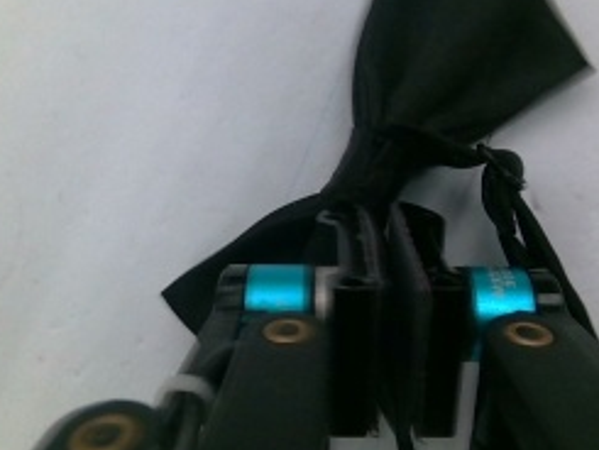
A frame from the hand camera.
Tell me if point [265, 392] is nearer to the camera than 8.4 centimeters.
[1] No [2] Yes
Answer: 2
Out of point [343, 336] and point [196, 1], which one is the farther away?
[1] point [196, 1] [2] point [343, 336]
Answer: 1
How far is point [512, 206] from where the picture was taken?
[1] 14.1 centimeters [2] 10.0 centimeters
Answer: 2
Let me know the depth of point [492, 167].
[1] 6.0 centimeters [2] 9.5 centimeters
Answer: 2
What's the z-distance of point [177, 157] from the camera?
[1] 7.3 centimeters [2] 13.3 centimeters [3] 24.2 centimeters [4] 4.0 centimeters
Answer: 2
